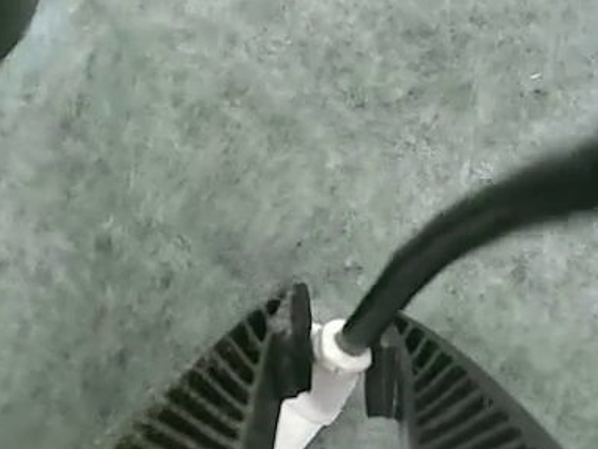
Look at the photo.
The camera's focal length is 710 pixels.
Out of point (3, 108) and point (274, 310), the one further from the camera is point (3, 108).
Point (237, 49) is at a depth of 7.5in.
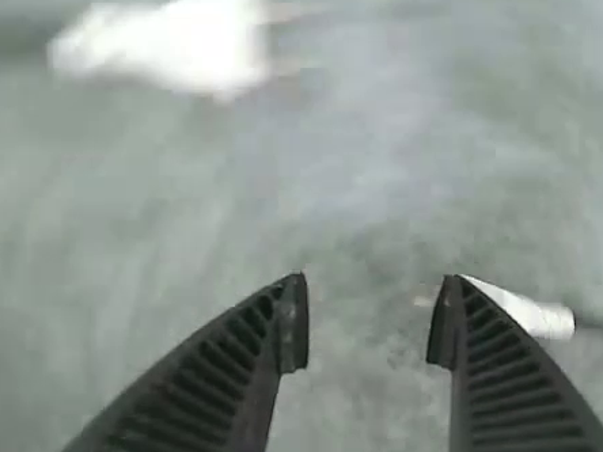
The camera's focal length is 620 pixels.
Out of point (313, 387) and point (98, 114), the one further from the camera is point (313, 387).
Point (386, 141) is at a depth of 6.5in.
